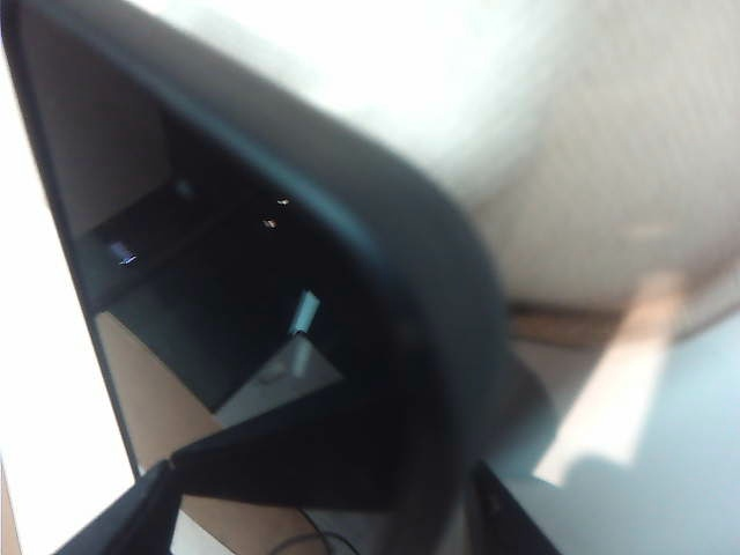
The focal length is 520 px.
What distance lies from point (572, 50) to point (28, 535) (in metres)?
0.418

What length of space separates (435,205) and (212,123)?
73mm

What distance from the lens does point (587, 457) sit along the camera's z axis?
3.47 inches

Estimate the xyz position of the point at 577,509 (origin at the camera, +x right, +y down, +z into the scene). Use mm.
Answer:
(34, 40, 90)

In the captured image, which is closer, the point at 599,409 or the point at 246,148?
the point at 599,409

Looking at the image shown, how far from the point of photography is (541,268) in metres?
0.090

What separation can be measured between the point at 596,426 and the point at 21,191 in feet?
1.002

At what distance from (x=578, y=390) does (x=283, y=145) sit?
0.313 ft

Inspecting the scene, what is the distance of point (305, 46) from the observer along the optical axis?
0.413 feet

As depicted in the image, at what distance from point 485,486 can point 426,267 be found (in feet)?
0.161

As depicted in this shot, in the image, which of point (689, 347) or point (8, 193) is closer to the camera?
point (689, 347)

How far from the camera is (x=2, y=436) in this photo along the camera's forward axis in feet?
1.177

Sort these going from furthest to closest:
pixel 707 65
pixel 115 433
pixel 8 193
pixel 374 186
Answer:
pixel 8 193
pixel 115 433
pixel 374 186
pixel 707 65

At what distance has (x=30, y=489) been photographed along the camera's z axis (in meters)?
0.323

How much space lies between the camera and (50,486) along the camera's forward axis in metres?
0.294

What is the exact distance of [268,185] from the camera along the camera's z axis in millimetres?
142

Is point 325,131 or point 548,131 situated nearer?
point 548,131

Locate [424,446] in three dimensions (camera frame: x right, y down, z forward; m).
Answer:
(0.011, 0.040, 0.123)

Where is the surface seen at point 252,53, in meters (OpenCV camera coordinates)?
(-0.033, -0.059, 0.141)

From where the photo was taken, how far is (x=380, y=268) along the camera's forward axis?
0.406 ft

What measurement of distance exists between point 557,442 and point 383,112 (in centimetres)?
7.3

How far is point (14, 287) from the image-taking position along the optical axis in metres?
0.305

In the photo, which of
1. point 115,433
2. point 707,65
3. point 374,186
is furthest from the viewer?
point 115,433
